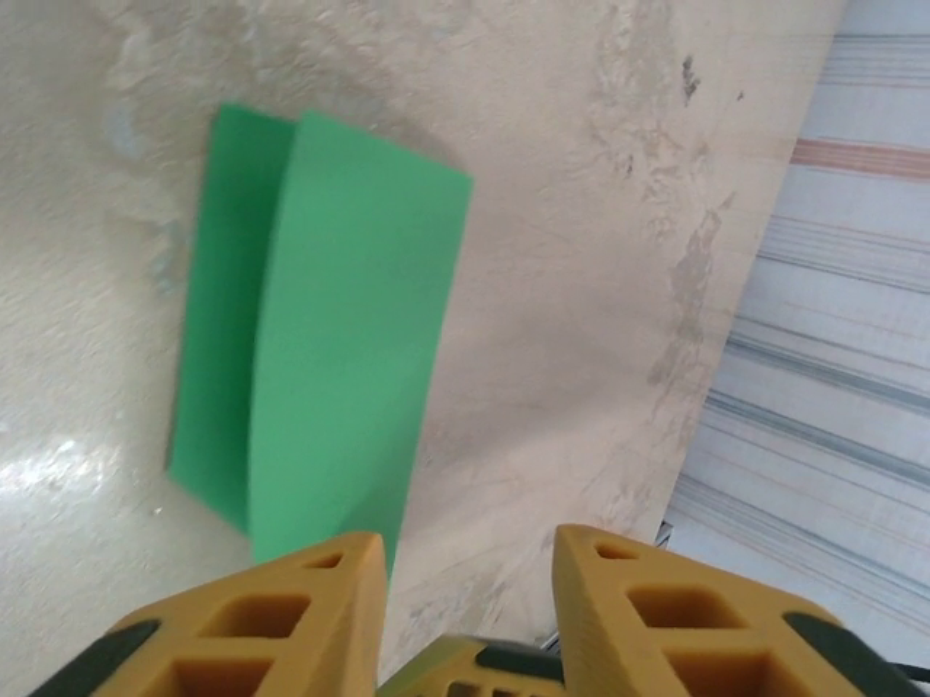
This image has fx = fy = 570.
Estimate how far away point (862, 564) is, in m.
0.60
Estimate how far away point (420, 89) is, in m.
0.18
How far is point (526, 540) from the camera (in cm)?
36.9
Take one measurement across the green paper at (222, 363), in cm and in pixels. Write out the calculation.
Real size ≈ 10.7 cm
Edge pixels: (205, 501), (253, 112)
Size in pixels = √((253 - 205)² + (501 - 112)²) = 392 px
